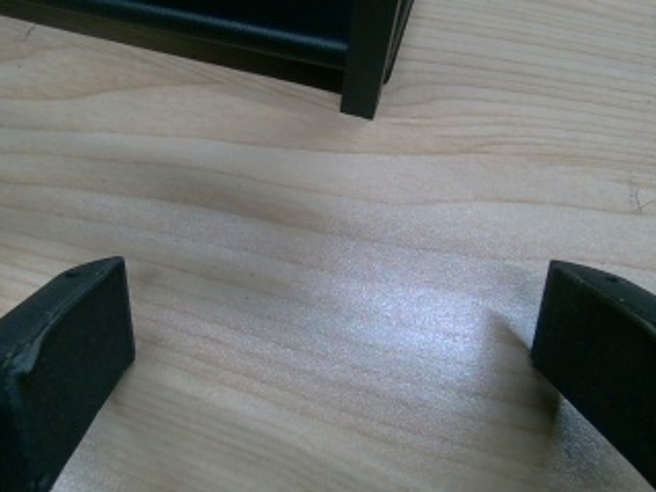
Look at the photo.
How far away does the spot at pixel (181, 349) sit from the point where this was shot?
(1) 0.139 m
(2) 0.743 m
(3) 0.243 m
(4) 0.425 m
1
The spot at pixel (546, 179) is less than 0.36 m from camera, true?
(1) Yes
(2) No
1
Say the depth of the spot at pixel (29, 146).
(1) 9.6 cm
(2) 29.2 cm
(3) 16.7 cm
3
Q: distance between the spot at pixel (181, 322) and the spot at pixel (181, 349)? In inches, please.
0.3 in
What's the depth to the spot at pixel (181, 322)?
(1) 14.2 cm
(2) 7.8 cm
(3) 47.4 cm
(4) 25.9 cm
1
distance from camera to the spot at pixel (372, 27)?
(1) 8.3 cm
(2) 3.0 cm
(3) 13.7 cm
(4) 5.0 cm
3
